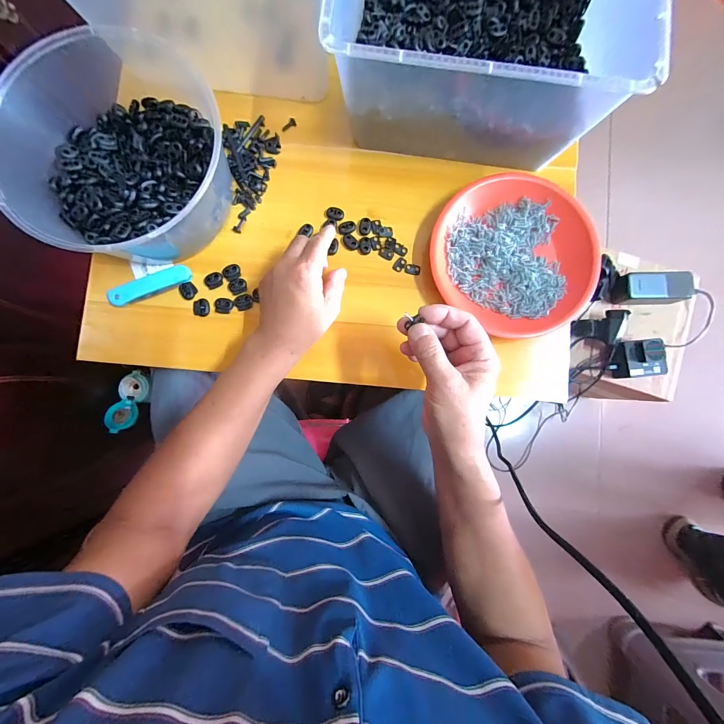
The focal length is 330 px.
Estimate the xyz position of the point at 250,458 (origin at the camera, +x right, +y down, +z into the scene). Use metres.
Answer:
(-0.153, 0.133, 0.452)

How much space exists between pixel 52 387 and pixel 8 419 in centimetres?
8.1

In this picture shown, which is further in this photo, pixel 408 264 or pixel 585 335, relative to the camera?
pixel 585 335

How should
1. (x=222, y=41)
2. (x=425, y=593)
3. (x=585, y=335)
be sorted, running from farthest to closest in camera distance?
(x=585, y=335) → (x=222, y=41) → (x=425, y=593)

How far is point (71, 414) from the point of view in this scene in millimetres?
628

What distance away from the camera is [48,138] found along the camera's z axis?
1.185 feet

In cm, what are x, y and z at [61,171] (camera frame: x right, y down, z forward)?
(-34.3, -21.8, 37.5)

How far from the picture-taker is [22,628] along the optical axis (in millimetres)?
196

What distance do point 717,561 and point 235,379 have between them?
1170 millimetres

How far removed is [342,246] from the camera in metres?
0.409

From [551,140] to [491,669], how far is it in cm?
50.8

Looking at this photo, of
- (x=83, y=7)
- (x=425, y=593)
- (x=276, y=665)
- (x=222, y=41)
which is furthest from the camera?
(x=222, y=41)

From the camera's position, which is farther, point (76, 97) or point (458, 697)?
point (76, 97)

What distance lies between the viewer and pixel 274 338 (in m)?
0.336

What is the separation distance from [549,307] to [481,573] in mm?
300

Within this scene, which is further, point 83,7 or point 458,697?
point 83,7

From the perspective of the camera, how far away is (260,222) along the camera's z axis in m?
0.412

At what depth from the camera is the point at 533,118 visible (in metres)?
0.354

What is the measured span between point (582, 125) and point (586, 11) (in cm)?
17.0

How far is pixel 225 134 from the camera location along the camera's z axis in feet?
1.356

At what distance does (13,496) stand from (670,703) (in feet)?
4.397

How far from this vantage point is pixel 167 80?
47.7 cm

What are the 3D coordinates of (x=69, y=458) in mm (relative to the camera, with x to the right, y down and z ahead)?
(-562, 186, 631)
